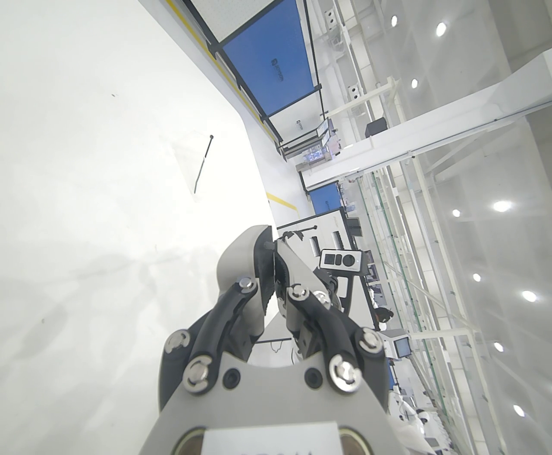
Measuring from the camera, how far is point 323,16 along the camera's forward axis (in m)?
3.926

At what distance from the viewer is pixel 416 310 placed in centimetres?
424.3

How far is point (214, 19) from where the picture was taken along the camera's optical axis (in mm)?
1495

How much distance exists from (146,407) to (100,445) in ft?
0.115

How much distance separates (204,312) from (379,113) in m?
5.003

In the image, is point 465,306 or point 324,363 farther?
point 465,306

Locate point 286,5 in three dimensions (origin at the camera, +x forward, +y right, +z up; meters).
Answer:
(1.476, 0.118, 1.742)

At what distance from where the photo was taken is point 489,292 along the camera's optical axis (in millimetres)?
3186

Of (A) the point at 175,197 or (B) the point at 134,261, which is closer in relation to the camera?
(B) the point at 134,261

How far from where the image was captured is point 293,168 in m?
3.545

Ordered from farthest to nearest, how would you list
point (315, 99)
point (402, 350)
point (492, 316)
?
point (492, 316) > point (315, 99) > point (402, 350)

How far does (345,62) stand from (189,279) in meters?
5.387

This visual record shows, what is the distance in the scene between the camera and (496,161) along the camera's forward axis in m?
2.678

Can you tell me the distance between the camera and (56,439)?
11.8 centimetres

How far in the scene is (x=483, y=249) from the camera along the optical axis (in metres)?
3.125

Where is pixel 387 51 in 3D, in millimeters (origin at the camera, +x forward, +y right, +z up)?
(3828, 2326, 3614)

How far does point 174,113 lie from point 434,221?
476.2 cm

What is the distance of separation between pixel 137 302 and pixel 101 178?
0.122 metres

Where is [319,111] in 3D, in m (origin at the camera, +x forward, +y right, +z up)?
(2.585, 0.660, 1.628)

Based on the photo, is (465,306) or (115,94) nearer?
(115,94)

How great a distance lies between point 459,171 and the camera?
3.209 meters

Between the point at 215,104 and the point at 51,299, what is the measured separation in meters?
0.463

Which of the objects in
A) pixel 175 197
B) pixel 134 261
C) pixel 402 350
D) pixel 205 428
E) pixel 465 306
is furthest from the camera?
pixel 465 306
